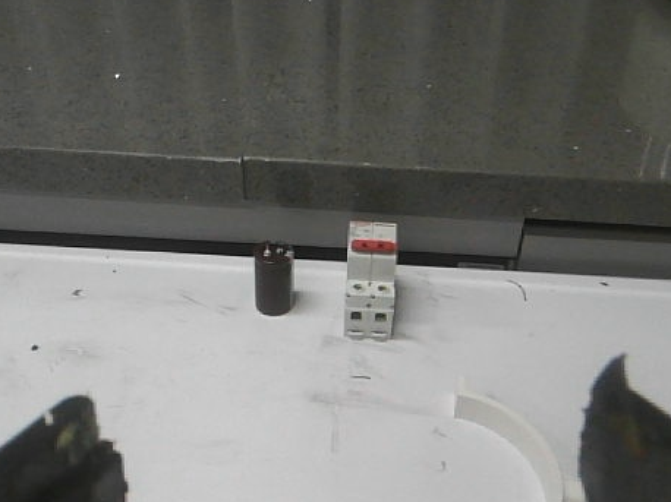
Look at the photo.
fingertips → the breaker at (x=372, y=240):
398 millimetres.
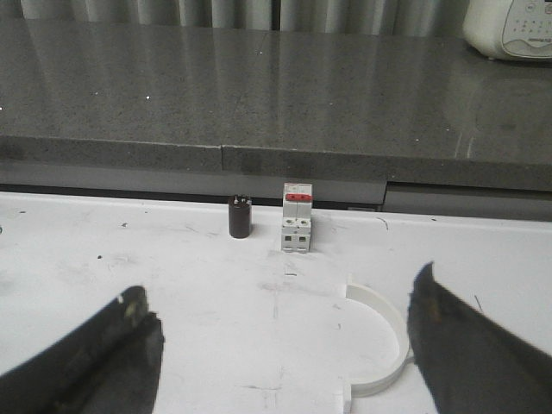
fingertips → the breaker at (x=297, y=194):
401 millimetres.
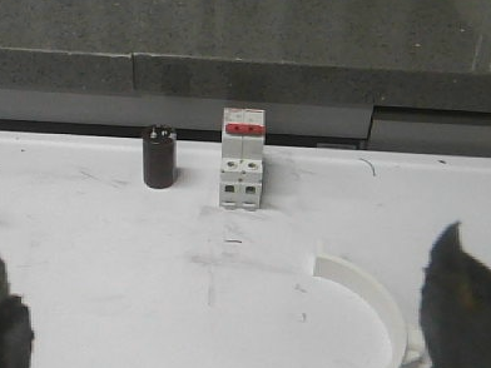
fingertips → the breaker at (x=243, y=124):
397 millimetres.
